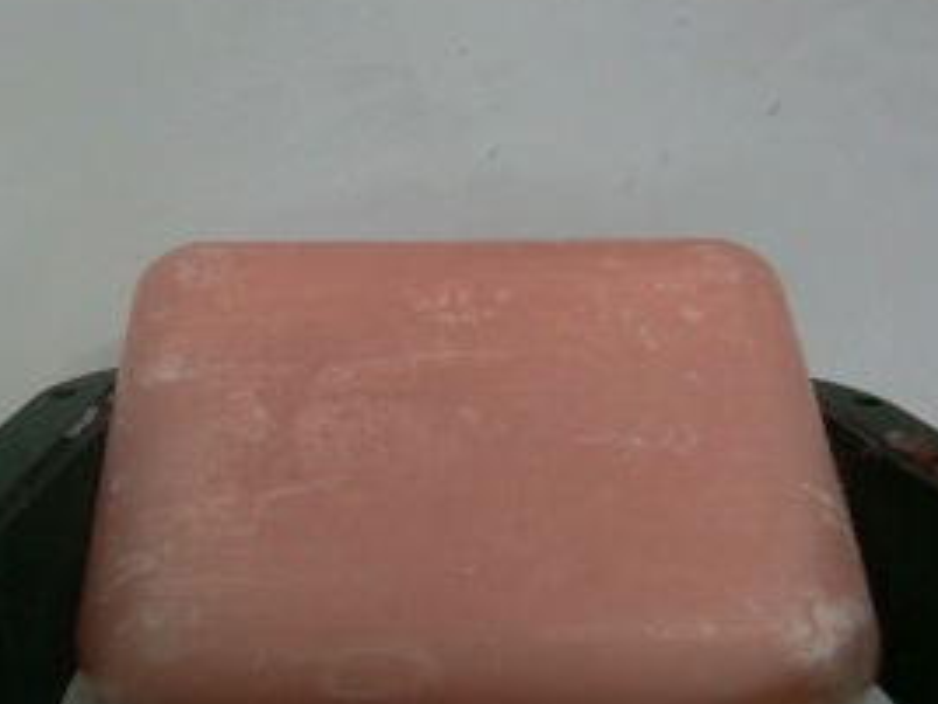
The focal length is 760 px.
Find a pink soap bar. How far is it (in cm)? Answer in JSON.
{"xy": [470, 509], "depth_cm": 6.9}
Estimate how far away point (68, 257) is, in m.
0.121
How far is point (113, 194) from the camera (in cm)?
12.7
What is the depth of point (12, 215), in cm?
12.4
